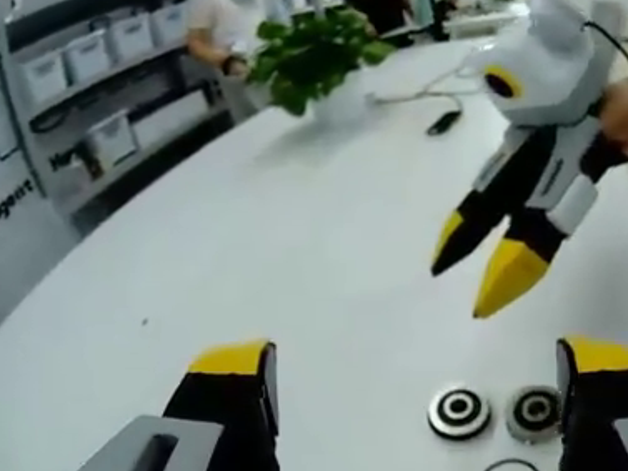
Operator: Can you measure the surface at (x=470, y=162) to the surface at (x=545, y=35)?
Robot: 14.7 inches.
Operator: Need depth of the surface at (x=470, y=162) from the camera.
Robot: 19.4 inches.
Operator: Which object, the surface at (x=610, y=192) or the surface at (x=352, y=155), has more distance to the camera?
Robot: The surface at (x=352, y=155).
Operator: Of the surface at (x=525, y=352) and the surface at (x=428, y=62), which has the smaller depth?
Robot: The surface at (x=525, y=352).
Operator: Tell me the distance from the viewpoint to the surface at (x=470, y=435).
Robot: 7.7 inches.
